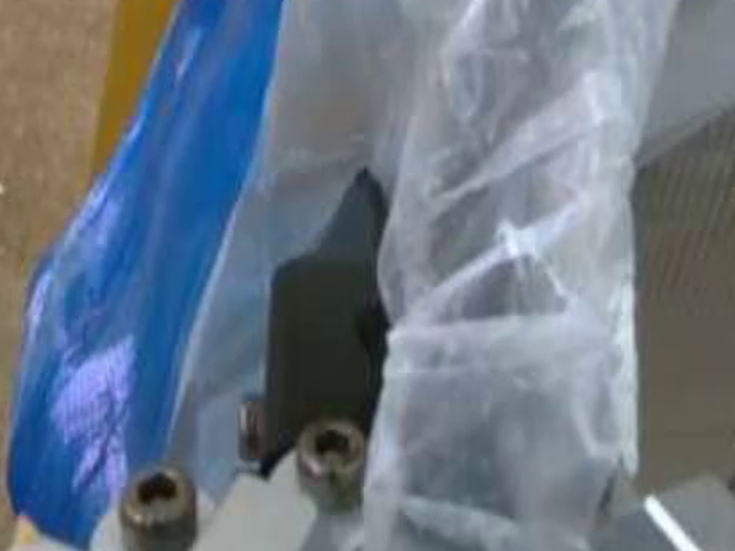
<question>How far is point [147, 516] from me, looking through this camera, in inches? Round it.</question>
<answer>4 in.</answer>
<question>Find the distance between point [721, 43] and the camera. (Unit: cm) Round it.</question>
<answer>18 cm.</answer>
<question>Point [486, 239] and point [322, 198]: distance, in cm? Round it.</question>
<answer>5 cm.</answer>
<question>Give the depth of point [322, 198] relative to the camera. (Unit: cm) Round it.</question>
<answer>14 cm.</answer>
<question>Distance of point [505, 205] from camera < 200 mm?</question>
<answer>Yes.</answer>
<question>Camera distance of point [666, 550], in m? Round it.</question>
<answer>0.09 m.</answer>
